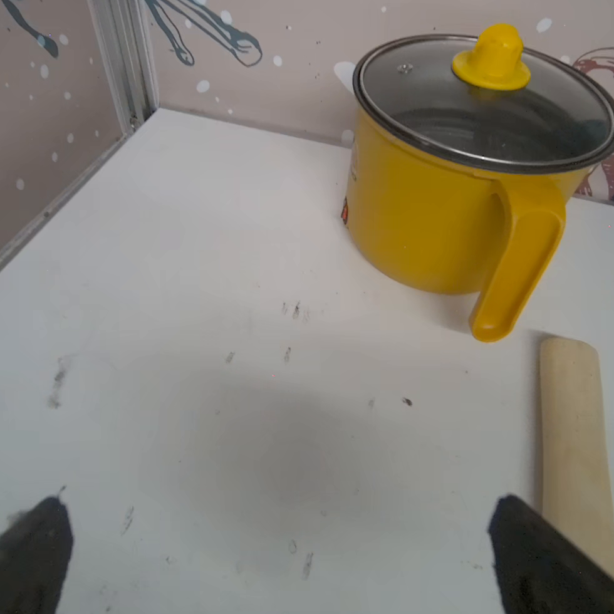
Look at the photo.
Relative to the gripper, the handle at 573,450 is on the right.
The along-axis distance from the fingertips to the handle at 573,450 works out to 11.0 cm.
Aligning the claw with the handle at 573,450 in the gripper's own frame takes 16.8 cm to the right and 10.3 cm down.
